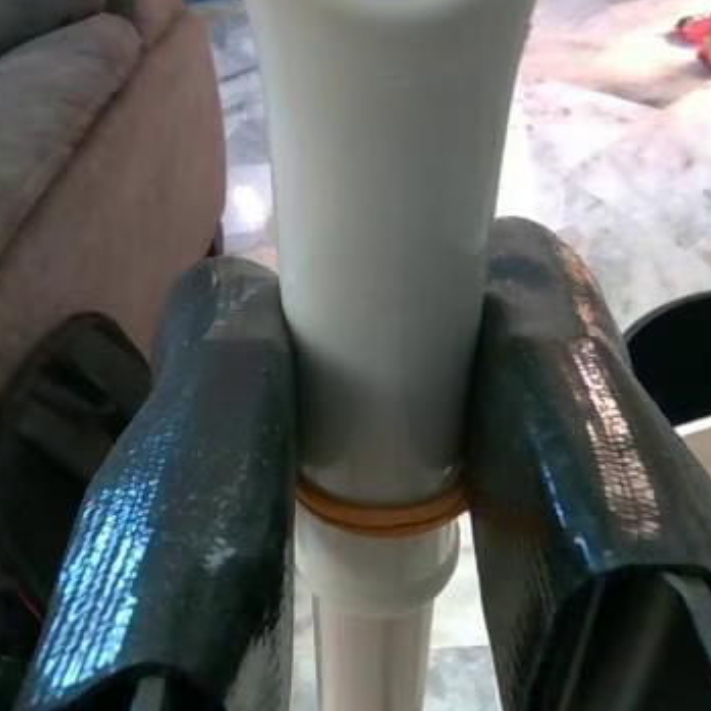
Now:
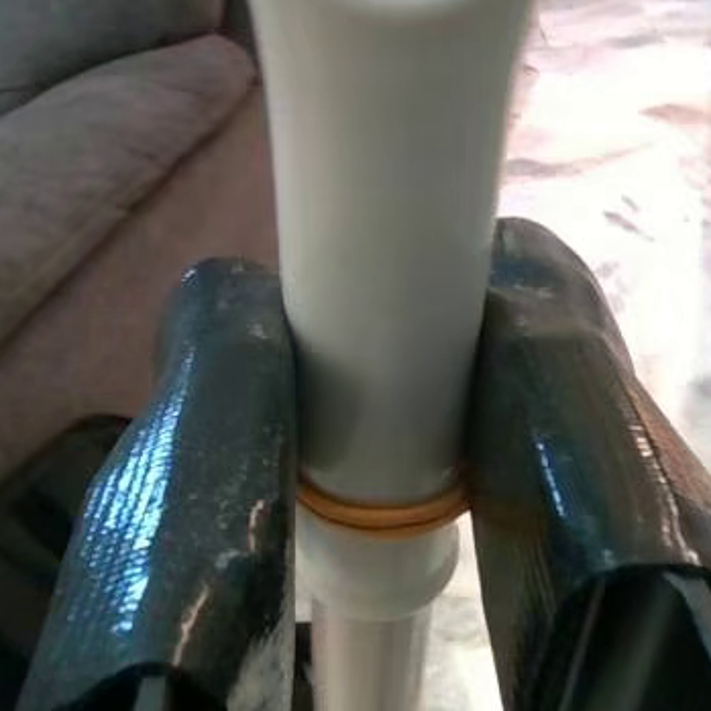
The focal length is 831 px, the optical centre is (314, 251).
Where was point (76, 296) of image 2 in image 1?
[46, 219]
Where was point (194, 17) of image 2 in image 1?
out of view
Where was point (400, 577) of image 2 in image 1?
on the gripper
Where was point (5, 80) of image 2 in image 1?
out of view
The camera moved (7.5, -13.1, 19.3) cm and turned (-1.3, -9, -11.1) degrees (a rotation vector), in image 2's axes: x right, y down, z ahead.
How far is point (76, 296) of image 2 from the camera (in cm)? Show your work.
In image 1: (46, 219)
Lens distortion: small
Without the rotation = (46, 219) rotated by (1.3, 9, 11.1) degrees = (196, 165)
Disparity in y = 165 - 296 = -131 px
Pixels from centre = 165 - 251 = -86 px
Depth = (focal length * move down - pixels from centre * move ahead) / disparity = (831 * (-13.1) - (-86) * 19.3) / (-131) = (-10886.1 - (-1659.8)) / (-131) = -9226.3 / (-131) = 70.4 cm
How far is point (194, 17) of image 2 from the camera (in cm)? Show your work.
In image 1: out of view, so can't triangulate
Depth ~ 89.2 cm
